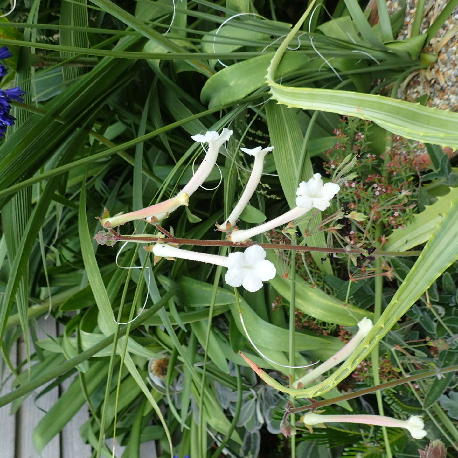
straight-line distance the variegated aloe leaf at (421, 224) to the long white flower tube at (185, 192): 17.0cm.
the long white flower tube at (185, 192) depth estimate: 23.3cm.
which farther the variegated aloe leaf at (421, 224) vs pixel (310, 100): The variegated aloe leaf at (421, 224).
